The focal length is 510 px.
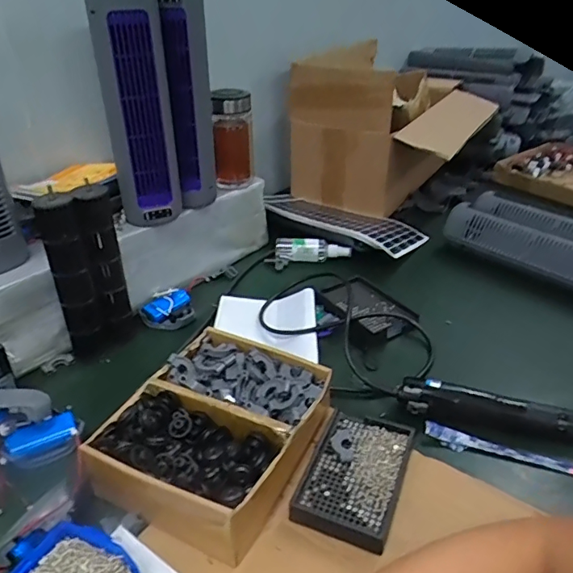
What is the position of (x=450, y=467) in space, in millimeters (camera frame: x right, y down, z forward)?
(168, 186, 522)

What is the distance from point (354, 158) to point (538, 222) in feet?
1.28

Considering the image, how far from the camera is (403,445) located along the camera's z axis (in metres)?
0.53

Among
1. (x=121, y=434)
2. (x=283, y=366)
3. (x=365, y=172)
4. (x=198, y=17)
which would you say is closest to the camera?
(x=121, y=434)

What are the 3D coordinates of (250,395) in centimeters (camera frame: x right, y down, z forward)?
(-3.9, 11.7, 55.1)

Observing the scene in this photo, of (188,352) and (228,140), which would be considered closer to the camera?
(188,352)

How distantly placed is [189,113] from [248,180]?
20.3cm

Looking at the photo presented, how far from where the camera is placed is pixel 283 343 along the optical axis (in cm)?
71.3

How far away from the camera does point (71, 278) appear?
0.61 meters

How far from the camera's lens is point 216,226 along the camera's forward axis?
0.84 meters

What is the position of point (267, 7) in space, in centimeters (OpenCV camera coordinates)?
(-5.5, -80.2, 146.7)

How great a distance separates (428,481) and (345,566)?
0.12 m

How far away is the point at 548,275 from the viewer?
2.850 ft

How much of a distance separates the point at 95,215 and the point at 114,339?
197 millimetres

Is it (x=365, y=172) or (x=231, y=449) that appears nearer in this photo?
(x=231, y=449)

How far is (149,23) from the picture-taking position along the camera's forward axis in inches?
24.53

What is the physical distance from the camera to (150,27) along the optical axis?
62.5cm

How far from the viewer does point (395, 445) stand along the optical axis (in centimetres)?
53.0

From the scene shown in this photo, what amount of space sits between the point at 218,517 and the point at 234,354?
19.9cm

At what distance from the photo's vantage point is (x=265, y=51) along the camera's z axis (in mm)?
1577

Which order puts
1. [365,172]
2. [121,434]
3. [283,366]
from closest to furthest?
[121,434] → [283,366] → [365,172]

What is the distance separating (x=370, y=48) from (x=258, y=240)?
58.7cm

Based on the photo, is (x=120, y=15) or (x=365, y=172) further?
(x=365, y=172)
